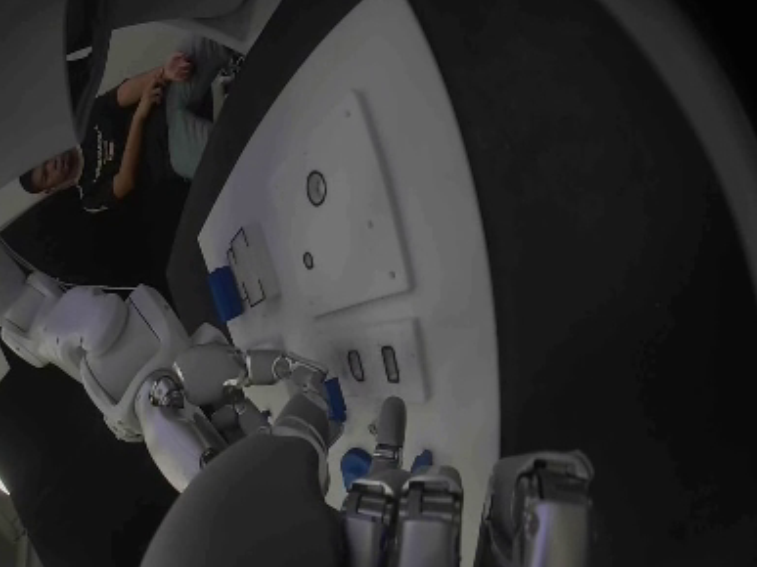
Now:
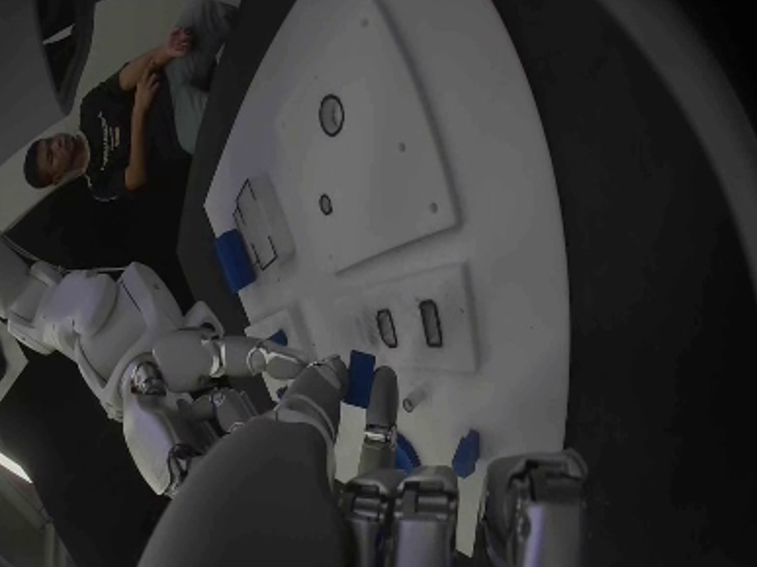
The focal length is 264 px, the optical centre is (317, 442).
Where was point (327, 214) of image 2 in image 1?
[309, 268]
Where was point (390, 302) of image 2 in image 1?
[358, 344]
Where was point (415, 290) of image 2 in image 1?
[378, 337]
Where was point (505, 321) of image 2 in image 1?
[448, 364]
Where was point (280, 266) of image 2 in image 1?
[267, 305]
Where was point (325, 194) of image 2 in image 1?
[308, 252]
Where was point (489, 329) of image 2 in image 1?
[436, 370]
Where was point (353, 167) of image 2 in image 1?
[331, 234]
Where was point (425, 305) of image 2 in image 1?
[385, 350]
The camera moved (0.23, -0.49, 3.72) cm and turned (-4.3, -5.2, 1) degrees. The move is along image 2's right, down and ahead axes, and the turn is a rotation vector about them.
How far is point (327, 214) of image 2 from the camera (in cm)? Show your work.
In image 1: (309, 268)
Lens distortion: too large to triangulate
Estimated depth ≈ 15.9 cm
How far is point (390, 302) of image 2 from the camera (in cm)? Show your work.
In image 1: (358, 344)
Lens distortion: too large to triangulate
Estimated depth ≈ 15.9 cm
